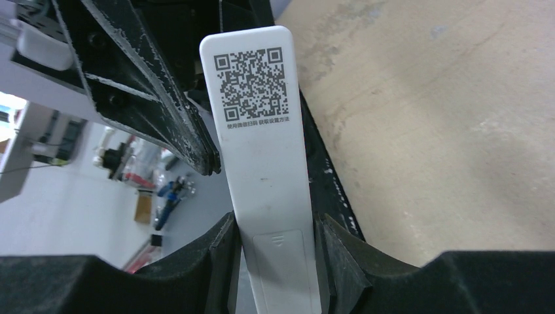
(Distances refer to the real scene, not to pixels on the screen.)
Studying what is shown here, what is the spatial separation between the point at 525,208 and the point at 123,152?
159.0cm

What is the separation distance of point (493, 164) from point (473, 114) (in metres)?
0.05

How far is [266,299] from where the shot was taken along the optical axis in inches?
5.57

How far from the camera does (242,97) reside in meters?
0.11

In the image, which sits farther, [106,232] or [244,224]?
[106,232]

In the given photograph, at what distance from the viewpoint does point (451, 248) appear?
23.7 centimetres

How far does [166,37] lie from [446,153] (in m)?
0.25

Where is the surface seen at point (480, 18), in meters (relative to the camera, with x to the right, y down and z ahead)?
(0.192, -0.139, 0.273)

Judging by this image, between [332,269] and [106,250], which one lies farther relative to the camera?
[106,250]

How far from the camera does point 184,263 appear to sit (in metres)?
0.07

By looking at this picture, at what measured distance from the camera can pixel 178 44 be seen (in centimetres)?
15.9

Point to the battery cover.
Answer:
(283,262)

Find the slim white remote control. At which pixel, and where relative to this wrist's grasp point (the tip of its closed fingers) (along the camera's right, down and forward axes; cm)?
[260,164], offset (-0.7, -2.5, -2.9)

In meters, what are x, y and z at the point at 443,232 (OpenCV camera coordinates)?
(0.140, 0.062, 0.245)

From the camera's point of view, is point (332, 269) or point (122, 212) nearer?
point (332, 269)

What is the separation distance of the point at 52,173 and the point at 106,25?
271.8 centimetres

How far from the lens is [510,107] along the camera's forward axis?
0.23 metres

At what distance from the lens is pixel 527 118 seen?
222 mm

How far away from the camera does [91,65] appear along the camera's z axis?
5.25 inches
